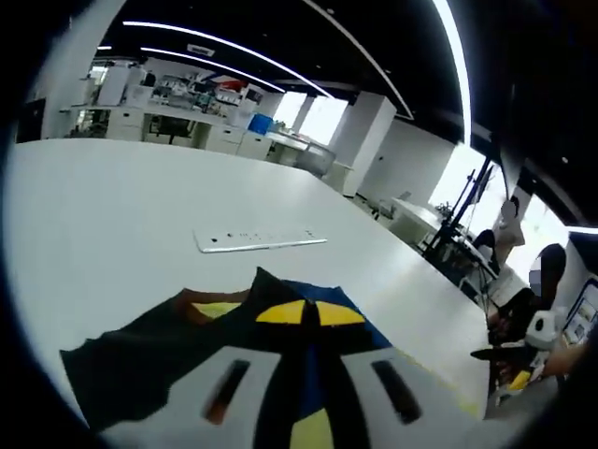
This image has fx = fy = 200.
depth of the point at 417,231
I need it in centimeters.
238.1 cm.
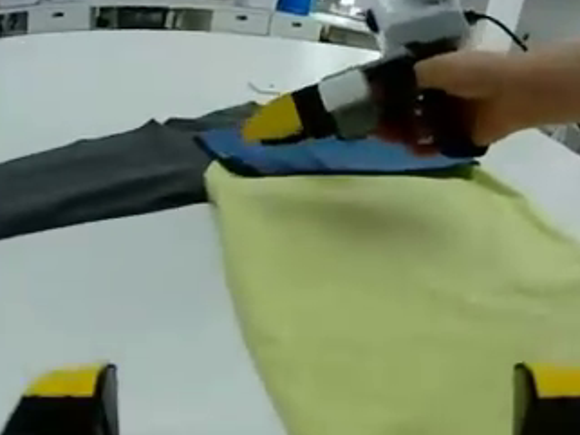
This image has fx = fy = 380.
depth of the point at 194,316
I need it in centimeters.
18.9 cm.
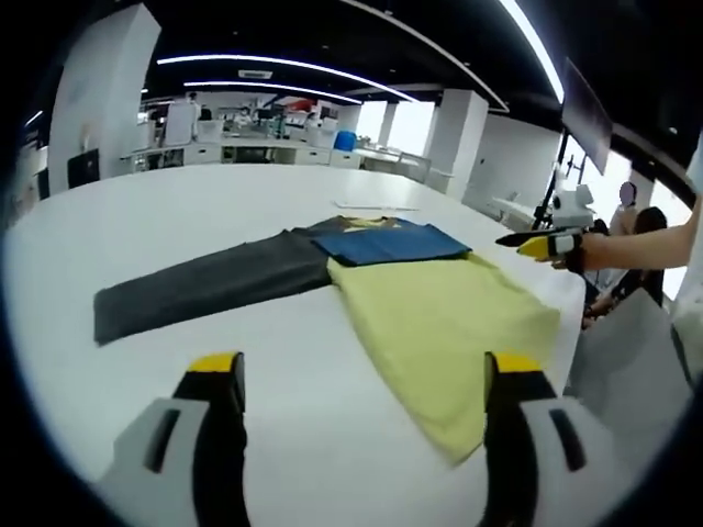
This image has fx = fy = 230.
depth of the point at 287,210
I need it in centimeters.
47.9 cm.
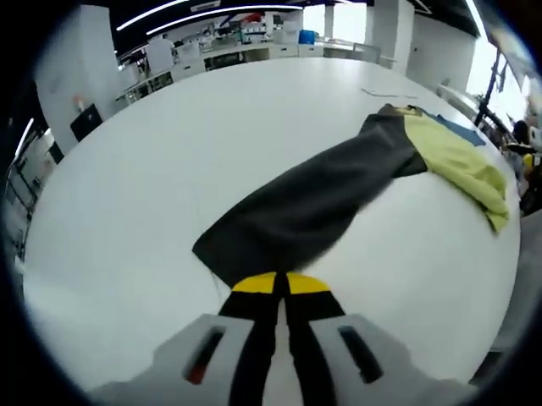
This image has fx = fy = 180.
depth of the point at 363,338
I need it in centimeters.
4.5 cm.
